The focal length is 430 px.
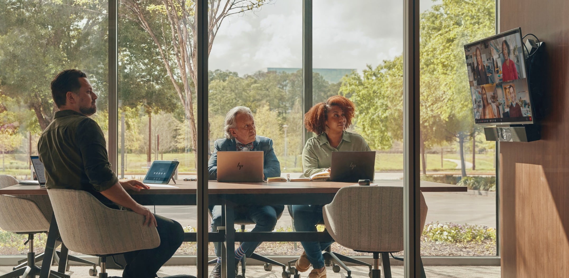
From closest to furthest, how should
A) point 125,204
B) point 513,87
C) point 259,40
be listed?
point 125,204 < point 513,87 < point 259,40

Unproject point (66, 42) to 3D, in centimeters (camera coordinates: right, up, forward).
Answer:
(-127, 56, 248)

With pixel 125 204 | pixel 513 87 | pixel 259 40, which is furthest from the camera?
pixel 259 40

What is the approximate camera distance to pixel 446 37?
282cm

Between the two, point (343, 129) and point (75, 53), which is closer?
point (75, 53)

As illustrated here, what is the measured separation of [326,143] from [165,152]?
1.46 meters

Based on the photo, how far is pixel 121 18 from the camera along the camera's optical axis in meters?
2.33

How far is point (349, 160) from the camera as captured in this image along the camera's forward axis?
280 centimetres

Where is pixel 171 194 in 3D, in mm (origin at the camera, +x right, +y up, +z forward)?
(-618, -305, 2326)

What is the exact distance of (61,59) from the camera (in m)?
2.46

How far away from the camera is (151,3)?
2.27 metres

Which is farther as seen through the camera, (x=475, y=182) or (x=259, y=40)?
(x=259, y=40)

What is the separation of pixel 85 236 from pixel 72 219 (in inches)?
4.3

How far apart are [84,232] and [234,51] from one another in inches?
65.9

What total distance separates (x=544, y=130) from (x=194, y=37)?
2249mm

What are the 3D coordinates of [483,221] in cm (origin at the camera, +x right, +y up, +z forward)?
(137, -57, 294)

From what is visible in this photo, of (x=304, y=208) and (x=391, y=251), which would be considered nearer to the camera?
(x=391, y=251)

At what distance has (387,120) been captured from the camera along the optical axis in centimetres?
302

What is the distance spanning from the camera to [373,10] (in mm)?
3209

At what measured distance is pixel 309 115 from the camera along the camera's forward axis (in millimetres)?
3590

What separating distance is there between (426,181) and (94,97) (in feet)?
6.30

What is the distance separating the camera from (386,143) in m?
2.91

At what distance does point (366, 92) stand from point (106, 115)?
2027 mm
